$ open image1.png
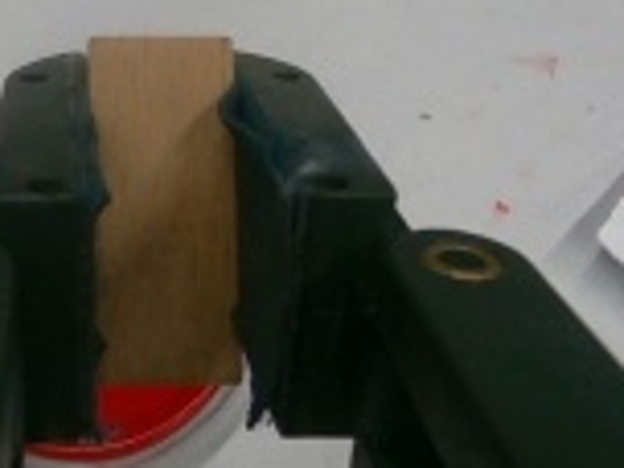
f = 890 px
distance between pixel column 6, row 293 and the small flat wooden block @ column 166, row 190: 1.3 in.
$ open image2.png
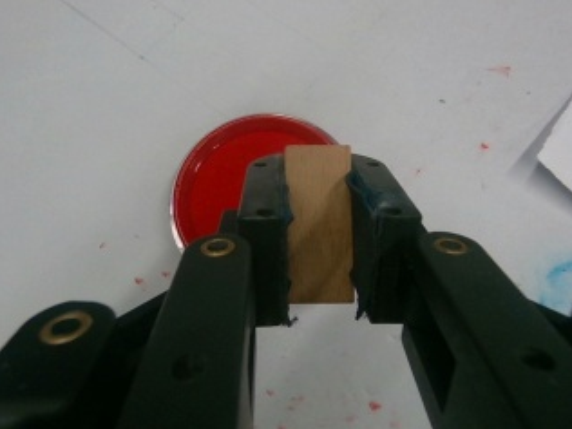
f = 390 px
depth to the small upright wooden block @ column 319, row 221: 4.0 in.
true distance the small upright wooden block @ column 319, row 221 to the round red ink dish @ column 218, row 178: 3.1 in.
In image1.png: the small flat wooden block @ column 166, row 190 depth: 4.0 in.
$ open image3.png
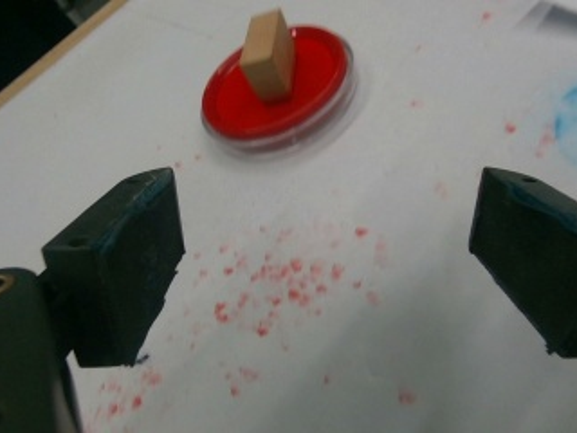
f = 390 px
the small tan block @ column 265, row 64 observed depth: 6.4 in.
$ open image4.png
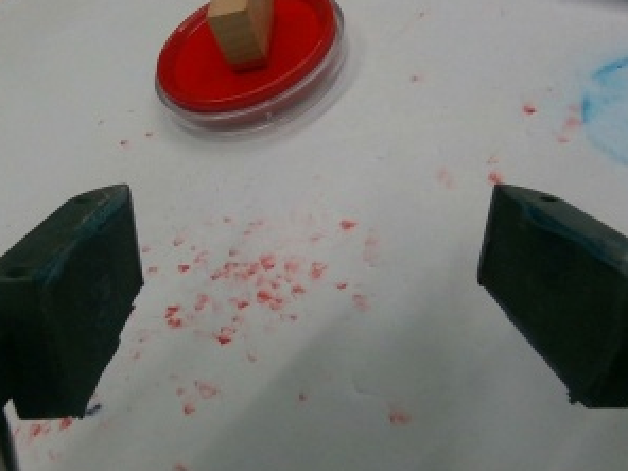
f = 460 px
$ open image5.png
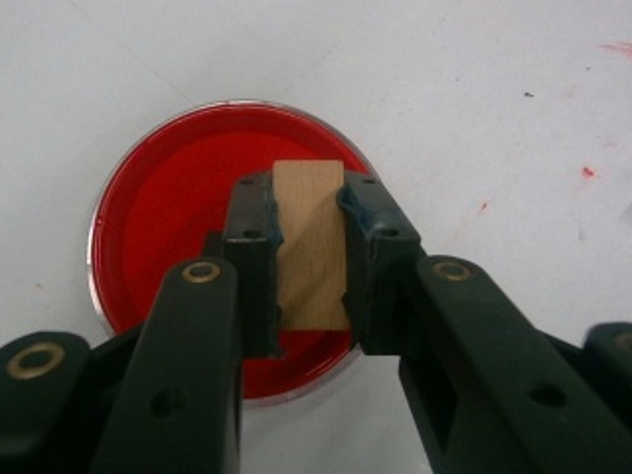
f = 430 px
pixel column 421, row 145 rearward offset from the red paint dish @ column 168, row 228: 0.9 in.
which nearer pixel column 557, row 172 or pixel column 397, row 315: Pixel column 397, row 315.
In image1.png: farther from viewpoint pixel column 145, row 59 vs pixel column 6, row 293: Pixel column 145, row 59.
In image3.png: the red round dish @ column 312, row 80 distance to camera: 7.1 in.
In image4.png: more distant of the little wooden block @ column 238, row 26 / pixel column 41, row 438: The little wooden block @ column 238, row 26.
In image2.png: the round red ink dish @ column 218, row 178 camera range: 6.6 in.
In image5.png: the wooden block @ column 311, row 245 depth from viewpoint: 3.9 in.
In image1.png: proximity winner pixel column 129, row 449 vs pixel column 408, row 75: Pixel column 129, row 449.
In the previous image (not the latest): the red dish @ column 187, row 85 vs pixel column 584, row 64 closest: Pixel column 584, row 64.
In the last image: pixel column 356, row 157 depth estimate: 4.5 in.
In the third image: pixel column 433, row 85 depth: 6.7 in.
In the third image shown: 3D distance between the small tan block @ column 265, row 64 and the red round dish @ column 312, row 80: 1.0 in.
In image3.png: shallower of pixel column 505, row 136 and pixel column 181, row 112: Pixel column 505, row 136.
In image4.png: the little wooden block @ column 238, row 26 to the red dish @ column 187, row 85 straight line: 1.4 in.
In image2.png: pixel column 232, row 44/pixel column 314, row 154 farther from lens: Pixel column 232, row 44.
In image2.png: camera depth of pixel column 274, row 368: 6.2 in.
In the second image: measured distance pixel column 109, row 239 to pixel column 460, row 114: 6.8 in.
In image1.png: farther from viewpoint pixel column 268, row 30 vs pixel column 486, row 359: Pixel column 268, row 30.
